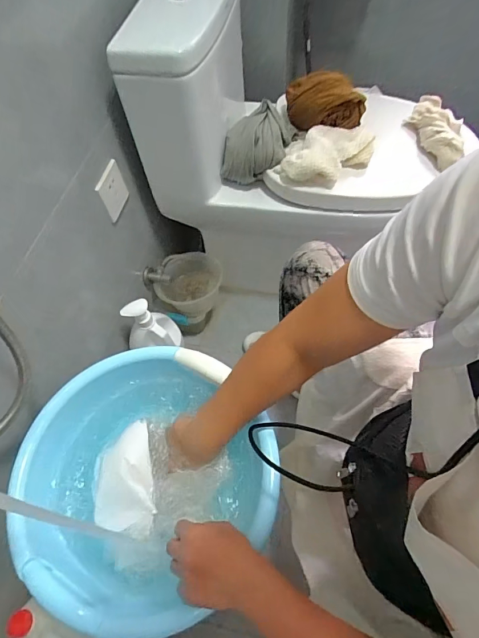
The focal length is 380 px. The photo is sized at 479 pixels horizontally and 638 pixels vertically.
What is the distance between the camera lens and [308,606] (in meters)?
0.364

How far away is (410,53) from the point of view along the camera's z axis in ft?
3.887

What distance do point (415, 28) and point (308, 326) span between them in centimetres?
122.4

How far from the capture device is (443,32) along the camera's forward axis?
115.0cm

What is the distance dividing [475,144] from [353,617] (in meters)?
0.880

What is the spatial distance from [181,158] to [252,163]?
6.05 inches

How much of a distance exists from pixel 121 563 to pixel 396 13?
1.434 meters

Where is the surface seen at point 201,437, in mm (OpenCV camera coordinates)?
(-52, 163, 521)

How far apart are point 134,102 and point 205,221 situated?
31.8 centimetres

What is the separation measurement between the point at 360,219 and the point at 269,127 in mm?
261

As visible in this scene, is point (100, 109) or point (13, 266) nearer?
point (100, 109)

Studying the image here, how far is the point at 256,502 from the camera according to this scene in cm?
48.4

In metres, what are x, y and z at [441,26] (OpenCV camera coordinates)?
(0.604, -0.875, 1.136)

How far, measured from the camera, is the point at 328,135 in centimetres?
74.6

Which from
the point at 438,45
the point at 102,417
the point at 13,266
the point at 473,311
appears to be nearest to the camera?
the point at 473,311

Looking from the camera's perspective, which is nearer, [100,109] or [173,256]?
[100,109]

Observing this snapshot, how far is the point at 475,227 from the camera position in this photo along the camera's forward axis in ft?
0.766

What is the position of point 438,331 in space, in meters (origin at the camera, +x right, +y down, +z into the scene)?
(0.159, 0.010, 0.303)

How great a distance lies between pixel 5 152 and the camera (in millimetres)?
665

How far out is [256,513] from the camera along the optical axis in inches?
18.82

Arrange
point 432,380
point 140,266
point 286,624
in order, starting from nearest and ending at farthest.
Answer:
point 432,380, point 286,624, point 140,266

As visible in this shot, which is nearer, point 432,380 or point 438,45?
point 432,380

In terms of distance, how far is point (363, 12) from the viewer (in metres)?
1.028
